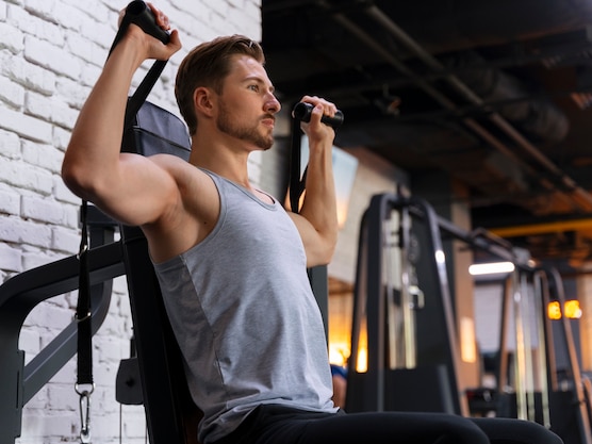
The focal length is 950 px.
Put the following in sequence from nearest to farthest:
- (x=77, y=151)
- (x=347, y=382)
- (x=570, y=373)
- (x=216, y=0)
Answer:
1. (x=77, y=151)
2. (x=216, y=0)
3. (x=347, y=382)
4. (x=570, y=373)

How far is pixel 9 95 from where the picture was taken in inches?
105

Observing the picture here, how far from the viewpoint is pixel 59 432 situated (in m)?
2.70

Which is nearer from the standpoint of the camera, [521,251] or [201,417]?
[201,417]

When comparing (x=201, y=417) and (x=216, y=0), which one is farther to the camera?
(x=216, y=0)

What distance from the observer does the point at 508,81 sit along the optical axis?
8074 millimetres

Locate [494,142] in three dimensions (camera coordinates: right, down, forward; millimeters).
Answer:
(2011, -809, 9609)

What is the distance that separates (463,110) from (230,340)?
22.6 ft

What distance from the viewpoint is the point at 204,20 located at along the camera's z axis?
348 centimetres

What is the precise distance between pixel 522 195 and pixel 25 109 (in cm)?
916

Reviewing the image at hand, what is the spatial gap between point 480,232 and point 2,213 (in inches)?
193

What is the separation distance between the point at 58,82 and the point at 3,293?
2.72 feet

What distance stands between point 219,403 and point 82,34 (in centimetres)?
171

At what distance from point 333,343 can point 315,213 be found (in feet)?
33.1

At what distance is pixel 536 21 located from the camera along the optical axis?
603 cm

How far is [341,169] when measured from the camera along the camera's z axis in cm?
846

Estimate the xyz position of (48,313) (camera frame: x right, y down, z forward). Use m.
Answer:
(-0.72, 0.27, 2.74)

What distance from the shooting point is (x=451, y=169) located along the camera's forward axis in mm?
10448

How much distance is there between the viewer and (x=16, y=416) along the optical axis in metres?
2.29

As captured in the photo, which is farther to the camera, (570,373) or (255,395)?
(570,373)

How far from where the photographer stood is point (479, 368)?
11.6m

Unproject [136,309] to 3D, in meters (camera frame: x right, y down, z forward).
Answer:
(-0.30, 0.16, 1.75)

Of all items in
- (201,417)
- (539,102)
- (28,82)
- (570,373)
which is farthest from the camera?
(539,102)
